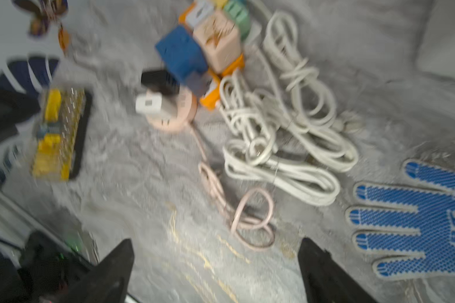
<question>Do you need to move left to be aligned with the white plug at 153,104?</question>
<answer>yes</answer>
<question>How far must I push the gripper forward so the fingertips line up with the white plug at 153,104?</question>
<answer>The white plug at 153,104 is 25.4 cm ahead.</answer>
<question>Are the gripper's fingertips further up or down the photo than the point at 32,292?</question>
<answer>In the photo, the gripper's fingertips appear further up.</answer>
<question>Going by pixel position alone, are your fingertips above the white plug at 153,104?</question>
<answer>No.</answer>
